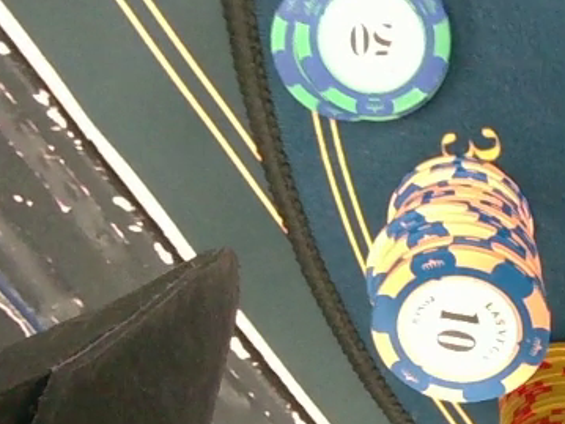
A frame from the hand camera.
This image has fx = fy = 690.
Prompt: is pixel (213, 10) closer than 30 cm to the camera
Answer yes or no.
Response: Yes.

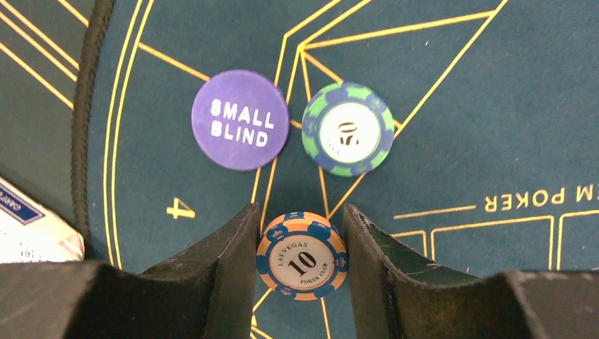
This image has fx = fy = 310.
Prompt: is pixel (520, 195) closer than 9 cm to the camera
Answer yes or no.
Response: No.

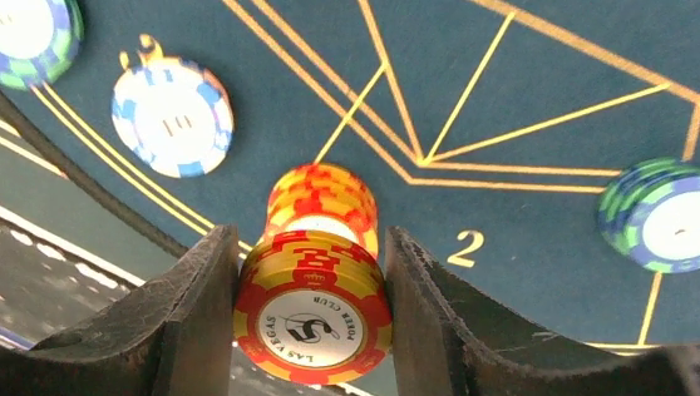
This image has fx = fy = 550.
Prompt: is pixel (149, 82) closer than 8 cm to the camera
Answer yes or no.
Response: No.

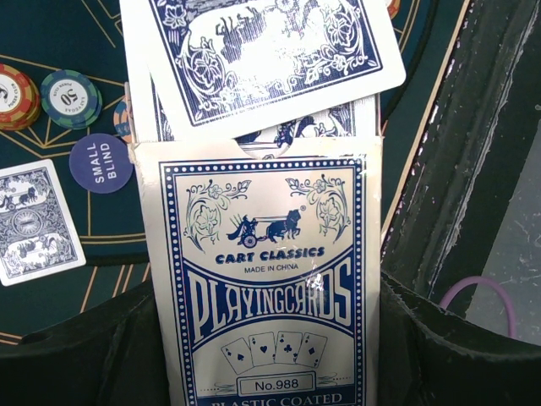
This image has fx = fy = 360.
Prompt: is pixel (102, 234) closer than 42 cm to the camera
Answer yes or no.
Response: Yes.

